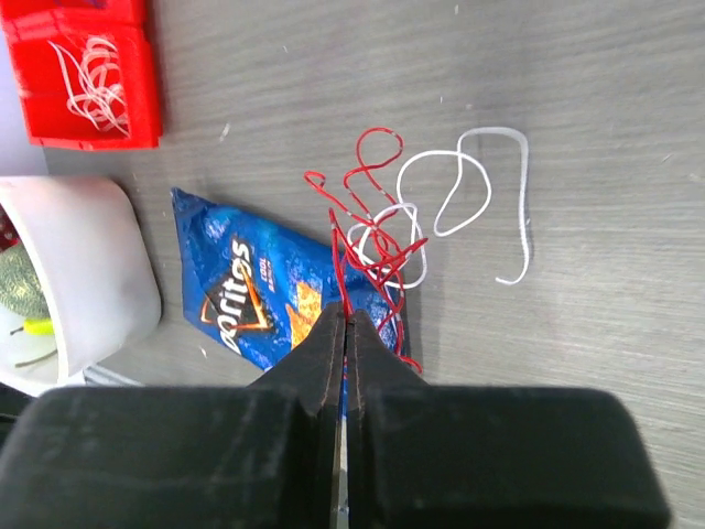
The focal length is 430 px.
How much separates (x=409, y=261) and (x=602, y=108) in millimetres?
174

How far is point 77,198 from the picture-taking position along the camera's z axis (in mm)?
503

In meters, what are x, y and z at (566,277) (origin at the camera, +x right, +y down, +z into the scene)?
(0.148, 0.009, 0.298)

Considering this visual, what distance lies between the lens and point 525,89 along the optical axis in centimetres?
28.0

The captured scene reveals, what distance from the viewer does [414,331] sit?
1.246 ft

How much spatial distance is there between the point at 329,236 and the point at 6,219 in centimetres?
49.9

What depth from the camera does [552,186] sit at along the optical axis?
287mm

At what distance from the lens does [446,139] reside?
0.318 m

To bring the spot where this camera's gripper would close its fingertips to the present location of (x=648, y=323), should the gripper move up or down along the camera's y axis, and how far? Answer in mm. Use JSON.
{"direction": "down", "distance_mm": 21}

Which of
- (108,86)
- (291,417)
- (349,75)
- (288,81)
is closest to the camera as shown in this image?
(291,417)

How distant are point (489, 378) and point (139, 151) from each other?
1.568 ft

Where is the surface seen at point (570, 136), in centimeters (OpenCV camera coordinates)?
(13.8, -8.2, 27.4)

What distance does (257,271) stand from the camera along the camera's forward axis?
1.423 ft

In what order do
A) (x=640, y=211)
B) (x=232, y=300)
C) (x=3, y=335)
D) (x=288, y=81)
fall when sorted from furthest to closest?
(x=3, y=335), (x=232, y=300), (x=288, y=81), (x=640, y=211)

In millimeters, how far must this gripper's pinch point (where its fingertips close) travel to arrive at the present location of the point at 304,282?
253

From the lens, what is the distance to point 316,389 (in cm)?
7.8

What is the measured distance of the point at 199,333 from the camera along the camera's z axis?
56.7cm

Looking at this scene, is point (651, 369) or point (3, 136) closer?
point (651, 369)

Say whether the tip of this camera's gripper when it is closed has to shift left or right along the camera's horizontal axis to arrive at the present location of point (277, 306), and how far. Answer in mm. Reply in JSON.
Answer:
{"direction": "left", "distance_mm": 75}

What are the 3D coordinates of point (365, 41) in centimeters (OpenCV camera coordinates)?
(0.9, -17.2, 33.1)

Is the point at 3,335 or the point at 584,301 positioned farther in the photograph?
the point at 3,335

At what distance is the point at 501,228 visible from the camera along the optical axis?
31.4 cm

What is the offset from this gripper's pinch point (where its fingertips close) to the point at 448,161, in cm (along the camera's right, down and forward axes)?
(7.3, -9.4, 17.2)

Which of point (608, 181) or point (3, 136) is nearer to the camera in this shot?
point (608, 181)

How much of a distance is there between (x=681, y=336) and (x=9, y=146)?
0.905 m

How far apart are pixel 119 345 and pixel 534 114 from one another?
532 mm

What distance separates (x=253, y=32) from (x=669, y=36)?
31.6cm
